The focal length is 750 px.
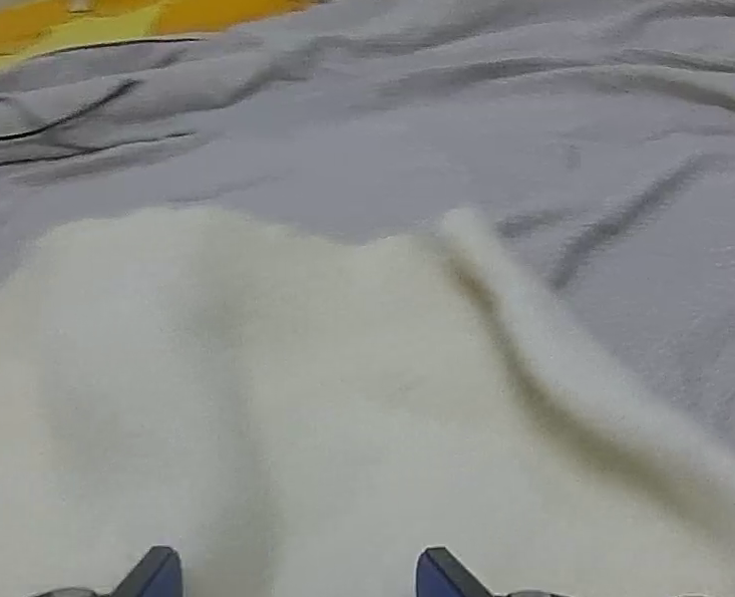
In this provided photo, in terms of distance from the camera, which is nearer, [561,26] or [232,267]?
[232,267]

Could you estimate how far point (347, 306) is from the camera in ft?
0.914

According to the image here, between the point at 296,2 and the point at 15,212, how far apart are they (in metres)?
0.402

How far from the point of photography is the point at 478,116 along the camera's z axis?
50.9 centimetres

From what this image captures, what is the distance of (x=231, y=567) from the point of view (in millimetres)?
171

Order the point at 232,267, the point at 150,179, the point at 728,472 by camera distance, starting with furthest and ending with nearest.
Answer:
the point at 150,179 > the point at 232,267 > the point at 728,472

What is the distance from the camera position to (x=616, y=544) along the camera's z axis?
0.633 feet

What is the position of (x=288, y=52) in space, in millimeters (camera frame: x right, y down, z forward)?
(-65, -212, 610)

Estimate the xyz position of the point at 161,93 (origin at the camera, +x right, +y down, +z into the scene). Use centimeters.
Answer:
(-17.5, -18.1, 61.1)

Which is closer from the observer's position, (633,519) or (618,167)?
(633,519)

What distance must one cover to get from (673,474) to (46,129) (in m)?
0.585

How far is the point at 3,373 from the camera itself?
0.999ft

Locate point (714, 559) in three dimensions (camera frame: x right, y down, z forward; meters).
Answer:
(0.098, 0.069, 0.180)

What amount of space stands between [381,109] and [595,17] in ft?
0.748

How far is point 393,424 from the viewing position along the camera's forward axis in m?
0.238

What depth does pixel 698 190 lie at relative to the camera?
1.315 feet

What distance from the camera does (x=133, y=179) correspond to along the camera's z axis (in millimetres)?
545

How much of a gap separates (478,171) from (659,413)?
267 mm

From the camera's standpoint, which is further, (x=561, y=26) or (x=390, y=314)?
(x=561, y=26)

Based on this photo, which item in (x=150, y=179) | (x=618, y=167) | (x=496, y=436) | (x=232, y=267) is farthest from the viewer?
(x=150, y=179)

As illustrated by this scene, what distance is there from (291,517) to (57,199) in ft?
1.428

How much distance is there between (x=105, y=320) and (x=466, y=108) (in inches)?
14.11

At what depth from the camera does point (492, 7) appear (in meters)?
0.620
